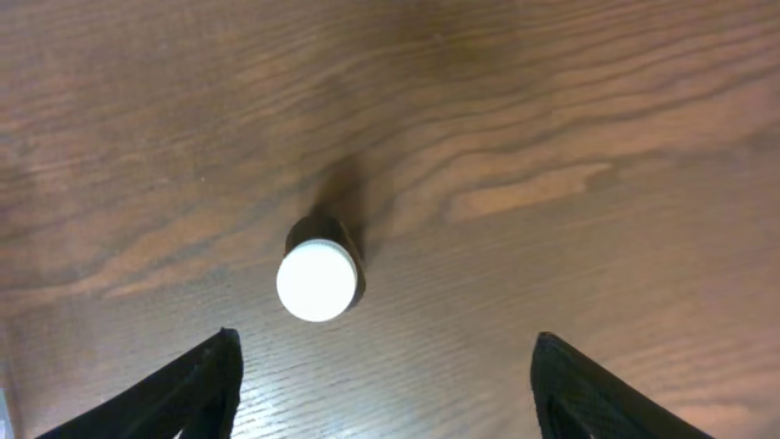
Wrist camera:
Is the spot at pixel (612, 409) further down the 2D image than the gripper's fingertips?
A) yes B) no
A
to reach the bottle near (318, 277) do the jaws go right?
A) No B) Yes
A
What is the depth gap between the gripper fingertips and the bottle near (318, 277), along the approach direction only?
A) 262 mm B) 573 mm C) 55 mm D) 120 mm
C
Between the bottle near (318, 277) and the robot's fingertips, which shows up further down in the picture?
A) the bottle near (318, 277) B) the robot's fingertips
B
